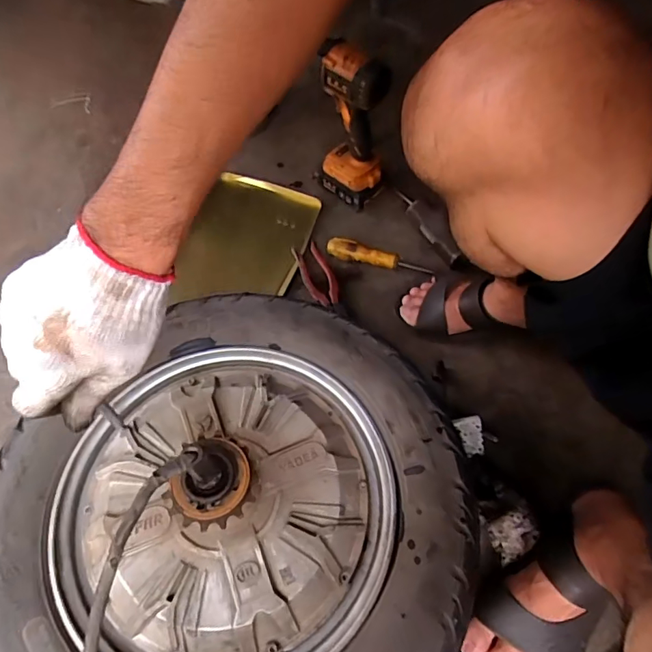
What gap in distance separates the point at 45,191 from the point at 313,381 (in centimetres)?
76.1

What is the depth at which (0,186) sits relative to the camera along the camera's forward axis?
92.3 cm

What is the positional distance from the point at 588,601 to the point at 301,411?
352mm

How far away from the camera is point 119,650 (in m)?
0.345

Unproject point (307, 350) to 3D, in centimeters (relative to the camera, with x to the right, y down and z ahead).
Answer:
(-1.7, 2.3, 44.8)

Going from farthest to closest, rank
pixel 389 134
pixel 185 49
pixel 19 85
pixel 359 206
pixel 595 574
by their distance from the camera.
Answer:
pixel 19 85
pixel 389 134
pixel 359 206
pixel 595 574
pixel 185 49

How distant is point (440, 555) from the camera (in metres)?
0.360

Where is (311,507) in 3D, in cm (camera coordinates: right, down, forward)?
(-1.1, 13.9, 37.2)

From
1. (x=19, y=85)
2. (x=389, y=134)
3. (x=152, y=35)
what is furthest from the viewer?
(x=152, y=35)

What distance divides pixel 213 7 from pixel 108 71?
121.4 cm

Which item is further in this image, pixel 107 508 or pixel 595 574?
pixel 595 574

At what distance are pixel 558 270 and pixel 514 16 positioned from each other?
15.2cm

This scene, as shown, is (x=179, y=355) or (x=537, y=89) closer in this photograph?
(x=537, y=89)

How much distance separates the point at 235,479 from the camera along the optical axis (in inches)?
12.89

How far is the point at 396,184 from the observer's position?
90.2cm

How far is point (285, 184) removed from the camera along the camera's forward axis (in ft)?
2.931

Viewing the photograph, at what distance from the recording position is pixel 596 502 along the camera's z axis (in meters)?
0.530

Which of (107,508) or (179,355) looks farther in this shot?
(179,355)

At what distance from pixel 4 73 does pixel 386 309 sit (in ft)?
3.595

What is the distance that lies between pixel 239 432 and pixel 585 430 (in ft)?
1.593

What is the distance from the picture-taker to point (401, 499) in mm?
383

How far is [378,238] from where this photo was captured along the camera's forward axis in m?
0.837

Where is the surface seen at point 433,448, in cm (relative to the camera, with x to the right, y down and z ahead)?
(8.8, 10.1, 39.8)
